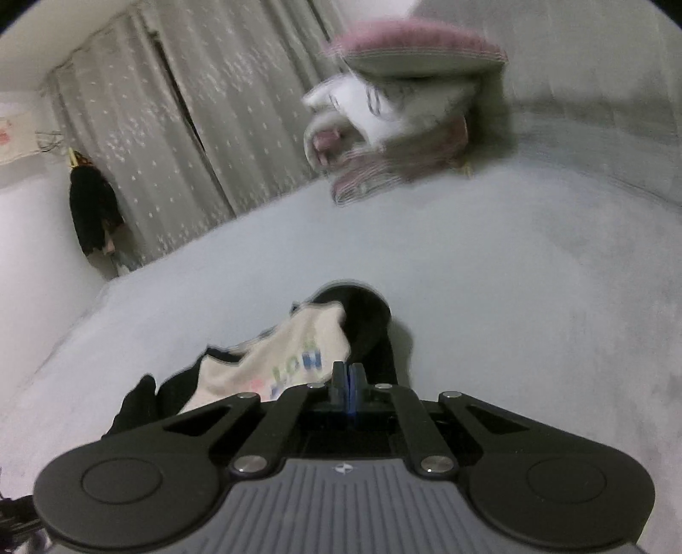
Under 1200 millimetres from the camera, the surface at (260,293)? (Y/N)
Y
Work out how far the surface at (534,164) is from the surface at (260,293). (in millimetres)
Around 647 millimetres
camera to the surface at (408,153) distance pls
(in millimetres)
Around 827 millimetres
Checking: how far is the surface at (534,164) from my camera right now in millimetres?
Around 571 millimetres
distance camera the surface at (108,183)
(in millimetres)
Around 2069 millimetres
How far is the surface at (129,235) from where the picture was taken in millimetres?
Around 2321 millimetres
